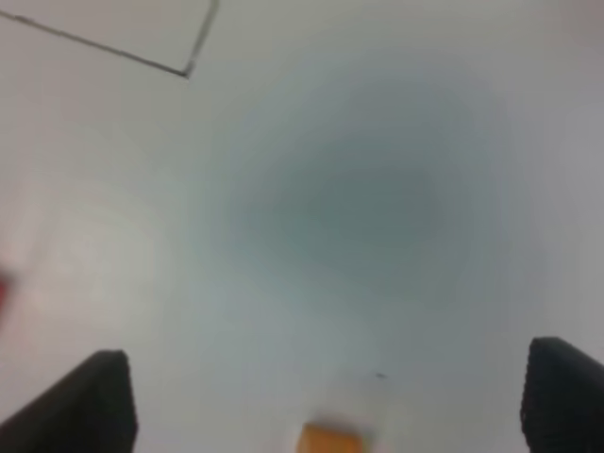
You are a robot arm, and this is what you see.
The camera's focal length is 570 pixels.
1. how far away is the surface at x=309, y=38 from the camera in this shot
33.6 cm
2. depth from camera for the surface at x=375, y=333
35.0 cm
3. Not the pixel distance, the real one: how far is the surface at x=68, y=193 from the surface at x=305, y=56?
15.4 cm
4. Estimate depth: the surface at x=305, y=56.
33.6 cm
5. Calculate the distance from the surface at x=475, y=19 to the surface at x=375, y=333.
20.1 cm
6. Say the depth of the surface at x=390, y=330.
35.1 cm
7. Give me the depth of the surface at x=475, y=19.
35.3 cm
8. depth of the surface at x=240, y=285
33.4 cm
